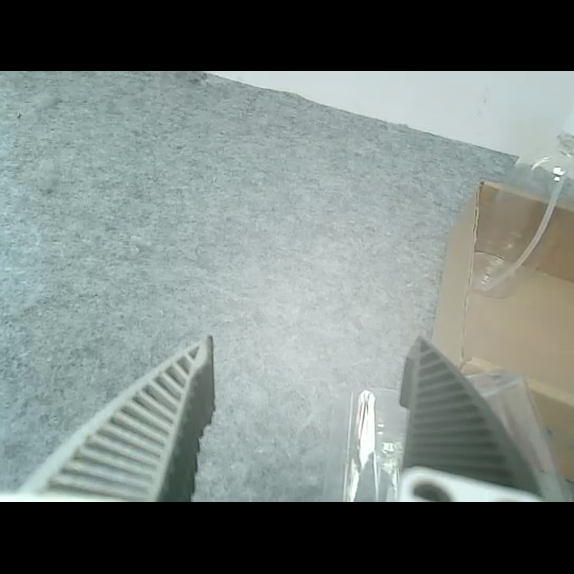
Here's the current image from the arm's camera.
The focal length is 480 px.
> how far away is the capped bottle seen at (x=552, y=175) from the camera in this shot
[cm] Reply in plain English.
That's 30.4 centimeters.
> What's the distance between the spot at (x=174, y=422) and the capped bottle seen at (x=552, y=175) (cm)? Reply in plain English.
About 29.7 centimeters apart.
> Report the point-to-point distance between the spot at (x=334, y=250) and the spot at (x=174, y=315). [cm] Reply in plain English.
Estimated: 13.4 centimeters.
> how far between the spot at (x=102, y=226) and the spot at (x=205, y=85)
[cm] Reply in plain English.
approx 23.6 centimeters
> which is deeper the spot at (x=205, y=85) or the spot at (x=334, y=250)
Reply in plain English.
The spot at (x=205, y=85) lies farther out.
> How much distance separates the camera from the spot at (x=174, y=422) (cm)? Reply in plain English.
Estimated at 9.6 centimeters.
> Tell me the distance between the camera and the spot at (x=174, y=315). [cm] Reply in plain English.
Looks like 29.8 centimeters.
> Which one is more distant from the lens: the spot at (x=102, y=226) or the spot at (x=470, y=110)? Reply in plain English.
The spot at (x=470, y=110).
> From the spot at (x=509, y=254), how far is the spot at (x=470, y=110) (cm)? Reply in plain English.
21.7 centimeters
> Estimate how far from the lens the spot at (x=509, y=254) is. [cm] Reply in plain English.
Close to 35.8 centimeters.
